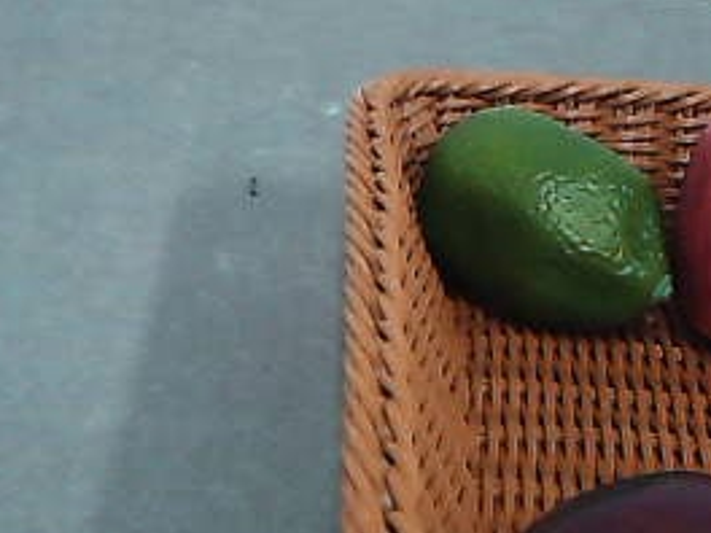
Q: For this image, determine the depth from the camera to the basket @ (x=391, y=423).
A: 23.7cm
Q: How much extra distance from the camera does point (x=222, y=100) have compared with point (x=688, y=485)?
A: 32.2cm
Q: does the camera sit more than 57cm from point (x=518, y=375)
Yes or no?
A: no
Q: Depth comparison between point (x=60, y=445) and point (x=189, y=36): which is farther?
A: point (x=189, y=36)
